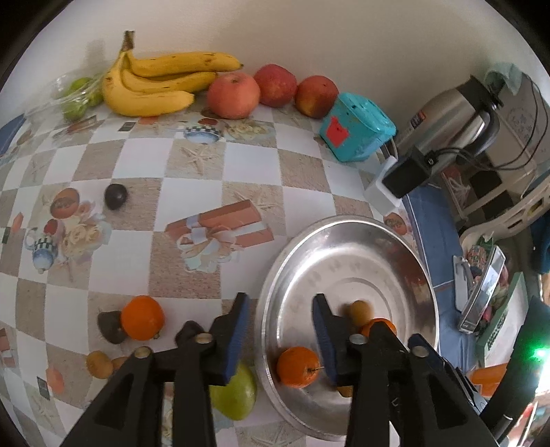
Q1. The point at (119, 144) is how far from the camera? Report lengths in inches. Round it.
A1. It's roughly 8 in from the lens.

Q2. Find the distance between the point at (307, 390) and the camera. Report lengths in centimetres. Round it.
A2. Estimated at 15 cm.

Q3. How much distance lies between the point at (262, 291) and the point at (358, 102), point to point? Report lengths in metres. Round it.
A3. It comes to 0.27 m.

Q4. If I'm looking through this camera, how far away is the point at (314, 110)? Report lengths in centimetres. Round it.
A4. About 31 cm.

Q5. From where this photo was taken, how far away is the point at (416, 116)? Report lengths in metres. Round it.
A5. It's 0.31 m away.

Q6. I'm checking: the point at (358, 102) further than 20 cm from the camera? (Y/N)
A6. Y

